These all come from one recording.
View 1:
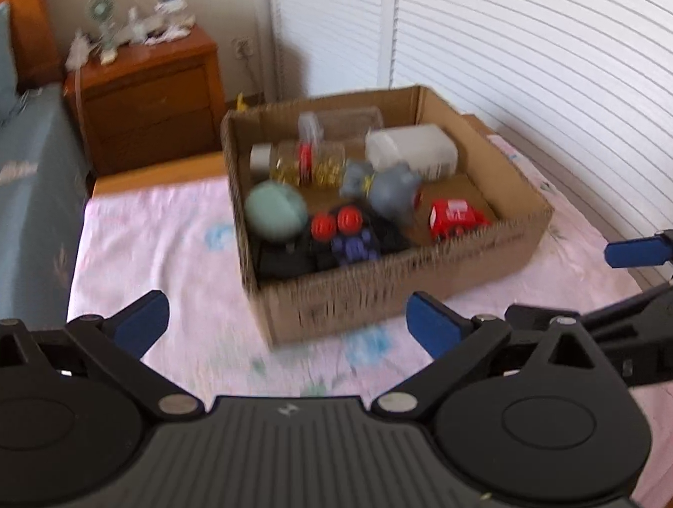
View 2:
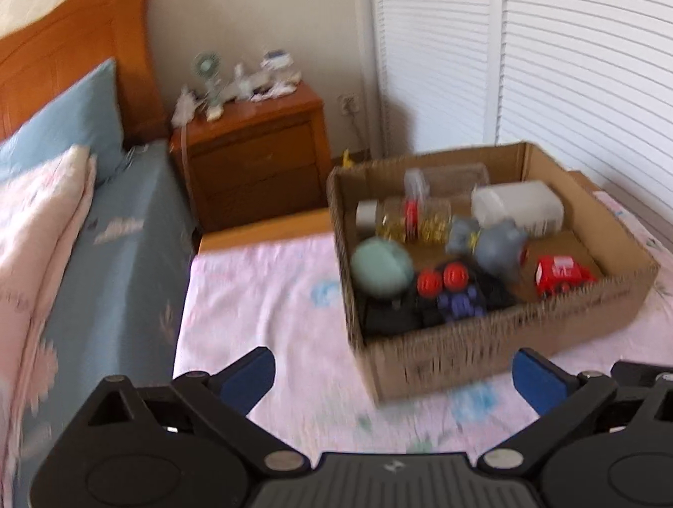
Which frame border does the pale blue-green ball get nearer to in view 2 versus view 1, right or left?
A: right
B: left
A
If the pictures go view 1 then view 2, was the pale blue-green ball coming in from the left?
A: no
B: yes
B
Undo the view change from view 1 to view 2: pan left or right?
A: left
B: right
B
